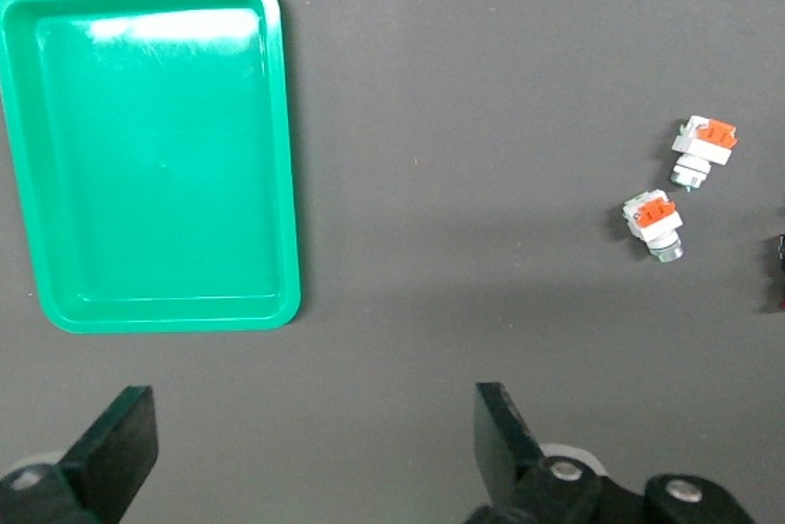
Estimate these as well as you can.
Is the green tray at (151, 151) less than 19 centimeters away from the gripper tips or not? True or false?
false
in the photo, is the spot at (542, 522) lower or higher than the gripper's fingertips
lower
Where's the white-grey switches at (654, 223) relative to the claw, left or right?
right
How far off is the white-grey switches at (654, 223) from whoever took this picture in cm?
50.1 centimeters
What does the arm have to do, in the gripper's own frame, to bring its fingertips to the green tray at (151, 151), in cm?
18.6 centimeters to the left, 9.0 centimeters up, 37.9 centimeters forward
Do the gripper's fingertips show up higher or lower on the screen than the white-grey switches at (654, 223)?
lower
